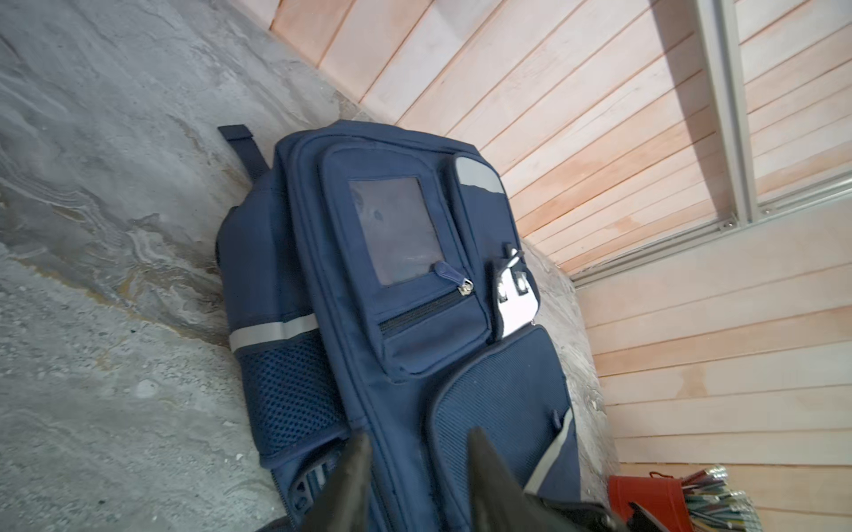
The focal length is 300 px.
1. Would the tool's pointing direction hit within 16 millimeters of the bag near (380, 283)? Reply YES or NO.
NO
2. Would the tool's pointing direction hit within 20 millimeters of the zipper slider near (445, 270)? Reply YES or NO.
NO
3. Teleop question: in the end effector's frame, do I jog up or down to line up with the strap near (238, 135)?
Shift up.
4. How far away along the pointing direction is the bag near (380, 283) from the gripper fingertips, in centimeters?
12.5 centimeters or so.
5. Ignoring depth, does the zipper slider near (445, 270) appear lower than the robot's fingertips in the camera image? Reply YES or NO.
NO.
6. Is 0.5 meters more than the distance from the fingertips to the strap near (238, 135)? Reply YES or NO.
YES
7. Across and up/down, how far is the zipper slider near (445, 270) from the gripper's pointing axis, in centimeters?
It's 2.6 centimeters right and 2.4 centimeters down.
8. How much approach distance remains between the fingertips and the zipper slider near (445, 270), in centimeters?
Around 16.6 centimeters forward.
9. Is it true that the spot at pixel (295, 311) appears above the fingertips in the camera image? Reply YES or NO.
YES.
